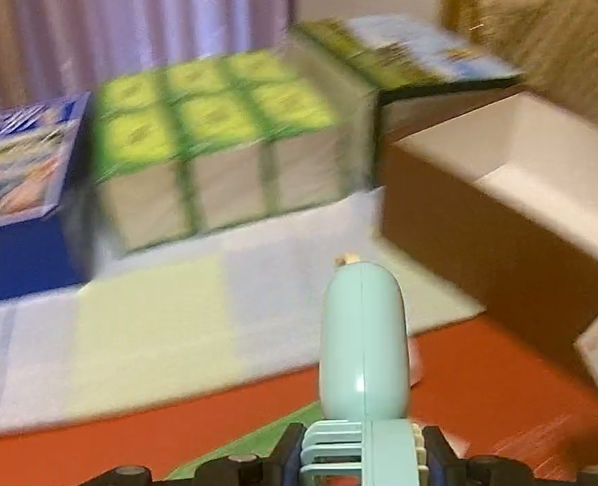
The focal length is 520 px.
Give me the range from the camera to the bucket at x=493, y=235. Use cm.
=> not found
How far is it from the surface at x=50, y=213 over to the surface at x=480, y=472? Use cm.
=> 41.7
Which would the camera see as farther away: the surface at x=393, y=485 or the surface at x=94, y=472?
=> surface at x=94, y=472
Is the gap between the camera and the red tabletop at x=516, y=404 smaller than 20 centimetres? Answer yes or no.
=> no
